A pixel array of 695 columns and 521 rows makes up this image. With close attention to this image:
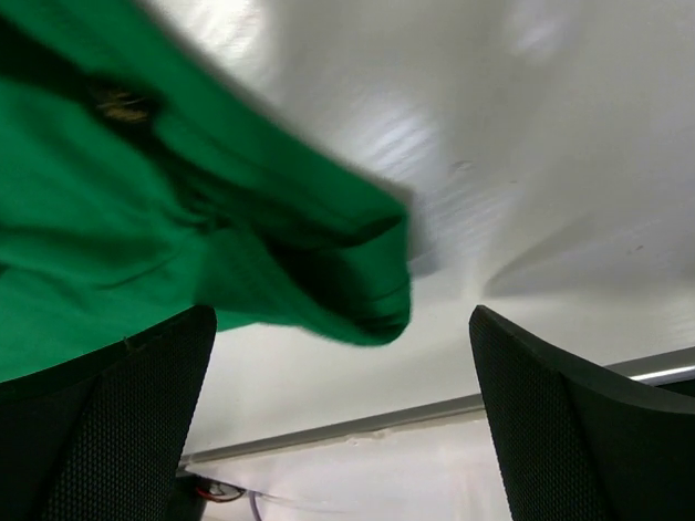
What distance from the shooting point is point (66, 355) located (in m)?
0.23

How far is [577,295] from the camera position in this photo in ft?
0.47

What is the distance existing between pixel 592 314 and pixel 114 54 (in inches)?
6.43

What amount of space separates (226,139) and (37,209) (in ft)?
0.26

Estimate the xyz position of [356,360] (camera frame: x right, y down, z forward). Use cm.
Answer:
(0.5, 4.8, 20.9)

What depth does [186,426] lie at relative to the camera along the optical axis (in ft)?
0.42

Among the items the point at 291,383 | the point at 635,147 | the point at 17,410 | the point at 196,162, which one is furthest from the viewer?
the point at 291,383

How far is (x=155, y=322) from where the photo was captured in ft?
0.59

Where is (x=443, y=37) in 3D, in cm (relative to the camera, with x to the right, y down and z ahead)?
(2.0, -4.6, 8.7)

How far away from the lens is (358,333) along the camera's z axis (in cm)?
15.2

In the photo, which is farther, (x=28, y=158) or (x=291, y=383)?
(x=291, y=383)

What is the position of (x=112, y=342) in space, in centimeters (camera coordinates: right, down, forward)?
(-11.1, 3.8, 20.6)

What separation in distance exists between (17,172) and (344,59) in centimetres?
11.1

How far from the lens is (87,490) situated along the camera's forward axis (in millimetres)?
83

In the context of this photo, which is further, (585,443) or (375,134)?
(375,134)

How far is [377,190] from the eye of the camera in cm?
12.3

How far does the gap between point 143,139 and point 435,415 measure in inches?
7.77

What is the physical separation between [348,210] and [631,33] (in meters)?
0.08

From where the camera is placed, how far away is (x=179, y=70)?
0.10m

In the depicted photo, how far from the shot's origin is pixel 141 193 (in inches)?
5.17

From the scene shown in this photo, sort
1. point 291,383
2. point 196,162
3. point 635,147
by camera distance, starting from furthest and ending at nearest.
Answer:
point 291,383
point 196,162
point 635,147

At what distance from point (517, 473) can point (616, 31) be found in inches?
3.97

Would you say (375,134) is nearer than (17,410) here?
No
